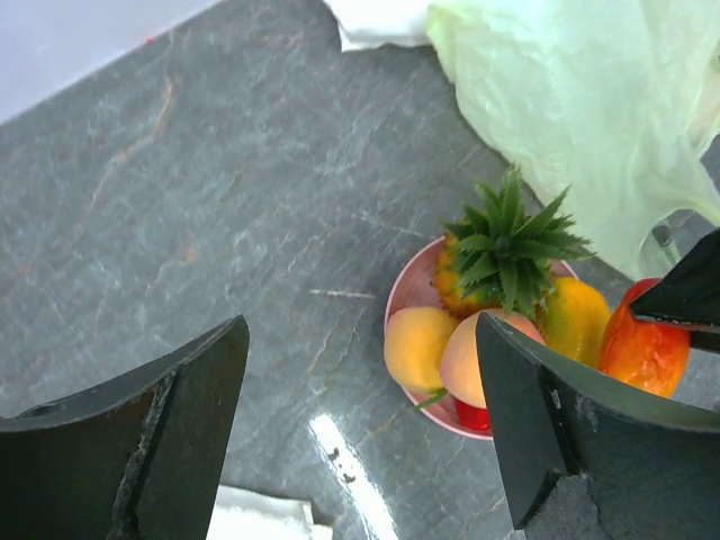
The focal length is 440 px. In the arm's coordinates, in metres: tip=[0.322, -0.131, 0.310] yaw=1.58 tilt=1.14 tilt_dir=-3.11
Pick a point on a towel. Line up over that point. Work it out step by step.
Towel: at (243, 514)
Where the gripper would land: (382, 368)
Offset right in the picture ≈ -0.119 m
Offset up in the picture ≈ -0.124 m
Picture right, in the arm's axes = (cos(yaw), sin(yaw)) = (cos(1.58), sin(1.58)) = (-0.009, 1.000)
Picture up, in the arm's axes = (-sin(yaw), cos(yaw)) = (-1.000, -0.009)
Move = offset right × picture right + offset up × picture up = -0.119 × (-0.009, 1.000) + (-0.124) × (-1.000, -0.009) = (0.125, -0.118) m
Target = tip + move = (0.322, -0.131) + (0.125, -0.118) = (0.447, -0.249) m
Length of the move = √(0.125² + (-0.118)²) = 0.172 m
Lined up before the move (within 0.02 m)? 0.172 ≥ 0.02, so no
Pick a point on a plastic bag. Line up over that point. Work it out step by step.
Plastic bag: at (593, 95)
Where the gripper would land: (382, 368)
Offset right in the picture ≈ 0.191 m
Offset up in the picture ≈ 0.226 m
Picture right, in the arm's axes = (cos(yaw), sin(yaw)) = (cos(1.58), sin(1.58)) = (-0.009, 1.000)
Picture up, in the arm's axes = (-sin(yaw), cos(yaw)) = (-1.000, -0.009)
Move = offset right × picture right + offset up × picture up = 0.191 × (-0.009, 1.000) + 0.226 × (-1.000, -0.009) = (-0.228, 0.189) m
Target = tip + move = (0.322, -0.131) + (-0.228, 0.189) = (0.094, 0.058) m
Length of the move = √((-0.228)² + 0.189²) = 0.296 m
Lined up before the move (within 0.02 m)? 0.296 ≥ 0.02, so no
